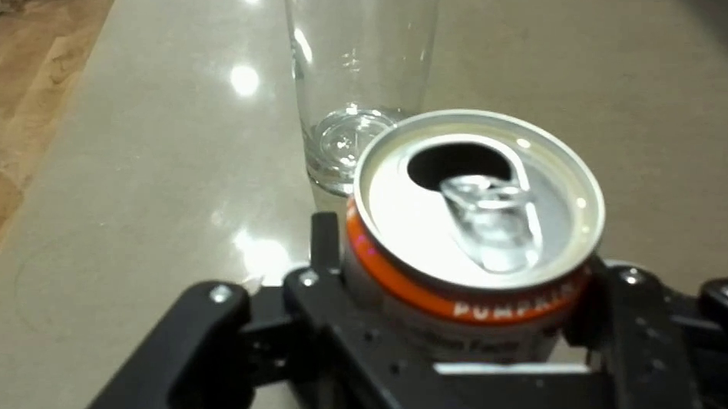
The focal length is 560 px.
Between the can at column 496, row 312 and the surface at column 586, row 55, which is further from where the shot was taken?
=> The surface at column 586, row 55 is the more distant one.
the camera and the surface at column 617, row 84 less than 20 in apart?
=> Yes
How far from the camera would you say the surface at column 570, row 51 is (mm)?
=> Estimated at 402 mm.
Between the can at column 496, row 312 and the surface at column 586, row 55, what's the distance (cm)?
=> About 33.1 cm, straight-line.
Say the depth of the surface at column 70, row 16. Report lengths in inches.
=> Roughly 84.8 in from the viewpoint.
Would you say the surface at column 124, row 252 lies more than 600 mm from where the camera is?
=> No
